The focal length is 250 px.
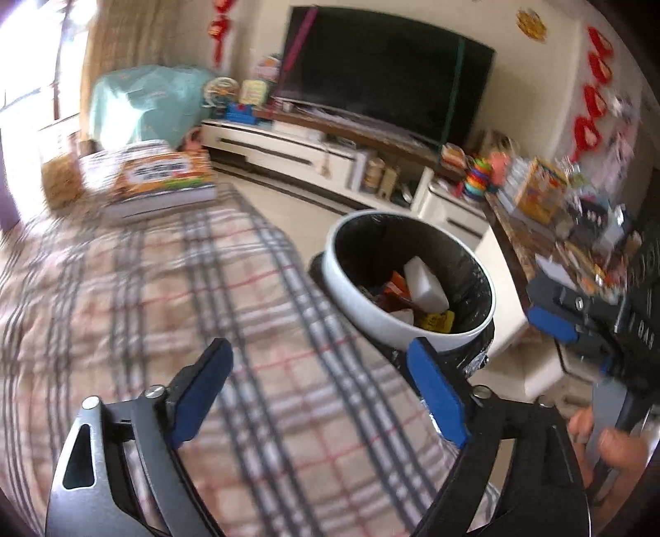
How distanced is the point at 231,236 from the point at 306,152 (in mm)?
1225

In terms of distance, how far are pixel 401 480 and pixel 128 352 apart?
21.2cm

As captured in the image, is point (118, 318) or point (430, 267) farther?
point (430, 267)

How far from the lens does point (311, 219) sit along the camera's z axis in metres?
1.28

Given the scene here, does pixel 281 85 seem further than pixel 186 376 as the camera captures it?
Yes

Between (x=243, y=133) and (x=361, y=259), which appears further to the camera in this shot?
(x=243, y=133)

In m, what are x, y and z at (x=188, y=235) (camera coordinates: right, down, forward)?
(-0.138, -0.039, 0.245)

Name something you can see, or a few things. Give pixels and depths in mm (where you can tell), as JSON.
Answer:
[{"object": "low white cabinet", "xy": [297, 157], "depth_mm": 1348}, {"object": "TV", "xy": [380, 79], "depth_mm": 1058}, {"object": "white box", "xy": [425, 285], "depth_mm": 286}, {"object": "cluttered marble-topped table", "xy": [549, 231]}, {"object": "round trash bin", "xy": [413, 326]}]

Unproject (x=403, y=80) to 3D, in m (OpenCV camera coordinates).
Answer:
(0.448, -1.005, 1.004)

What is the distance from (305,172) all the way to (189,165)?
3.689 feet

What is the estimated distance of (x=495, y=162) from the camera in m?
0.96

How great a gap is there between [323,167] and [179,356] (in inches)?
52.25

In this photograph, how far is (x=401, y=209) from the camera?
129.0 cm

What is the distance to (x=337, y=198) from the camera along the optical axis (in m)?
1.41

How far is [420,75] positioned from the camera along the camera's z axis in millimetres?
943

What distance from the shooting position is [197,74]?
4.299ft

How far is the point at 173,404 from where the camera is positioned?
0.06 m

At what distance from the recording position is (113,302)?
0.17 m
